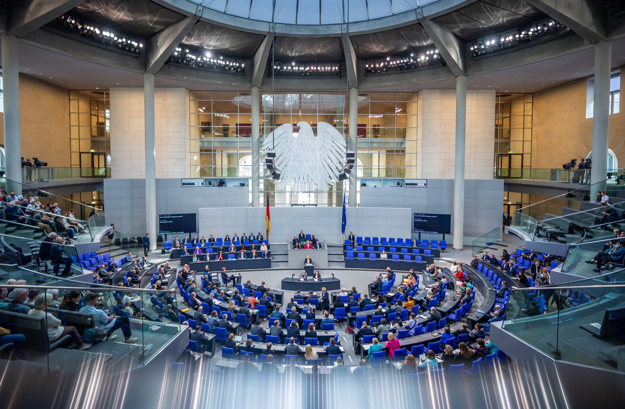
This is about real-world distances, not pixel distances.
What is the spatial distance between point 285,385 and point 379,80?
765 inches

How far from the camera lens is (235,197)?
2317 cm

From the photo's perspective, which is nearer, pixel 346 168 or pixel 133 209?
pixel 346 168

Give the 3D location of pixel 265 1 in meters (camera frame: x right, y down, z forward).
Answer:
(-2.25, -9.76, 18.41)

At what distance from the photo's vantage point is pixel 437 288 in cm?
1319

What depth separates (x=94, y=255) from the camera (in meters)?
15.7

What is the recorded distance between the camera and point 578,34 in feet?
50.3

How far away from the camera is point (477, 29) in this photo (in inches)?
741

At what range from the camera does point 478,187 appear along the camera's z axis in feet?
74.1

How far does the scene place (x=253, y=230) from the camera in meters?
21.9

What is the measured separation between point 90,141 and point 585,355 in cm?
2760

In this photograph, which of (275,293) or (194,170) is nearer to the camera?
(275,293)

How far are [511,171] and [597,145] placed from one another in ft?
32.1

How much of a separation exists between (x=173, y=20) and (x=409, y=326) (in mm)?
16834

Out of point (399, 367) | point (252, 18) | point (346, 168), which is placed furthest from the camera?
point (252, 18)

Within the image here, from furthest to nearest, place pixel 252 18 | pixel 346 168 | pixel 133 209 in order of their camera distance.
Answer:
pixel 133 209, pixel 252 18, pixel 346 168

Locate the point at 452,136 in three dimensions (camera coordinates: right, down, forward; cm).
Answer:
(867, -418, 2372)

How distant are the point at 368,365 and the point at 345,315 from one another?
4.10m

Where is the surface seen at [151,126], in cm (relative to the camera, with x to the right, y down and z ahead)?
(-849, -411, 2022)

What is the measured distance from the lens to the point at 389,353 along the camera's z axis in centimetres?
846

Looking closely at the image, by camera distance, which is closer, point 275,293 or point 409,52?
point 275,293

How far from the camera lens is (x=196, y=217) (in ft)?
75.2

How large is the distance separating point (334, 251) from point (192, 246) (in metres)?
7.43
